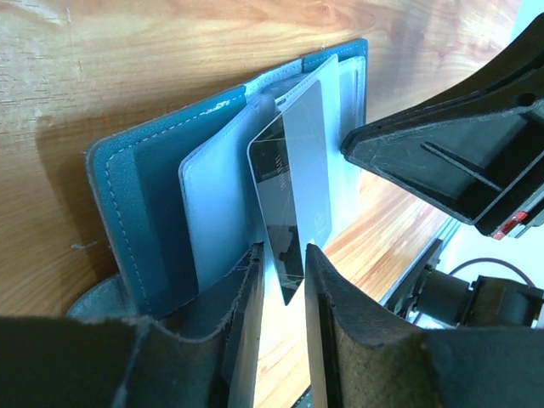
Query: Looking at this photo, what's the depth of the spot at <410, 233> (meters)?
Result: around 0.408 m
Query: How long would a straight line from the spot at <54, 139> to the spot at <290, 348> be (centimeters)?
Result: around 19.6 cm
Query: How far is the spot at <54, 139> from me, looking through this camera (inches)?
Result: around 3.5 in
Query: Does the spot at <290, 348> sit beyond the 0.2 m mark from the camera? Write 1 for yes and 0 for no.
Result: 1
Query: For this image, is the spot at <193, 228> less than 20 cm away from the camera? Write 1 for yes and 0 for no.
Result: 1
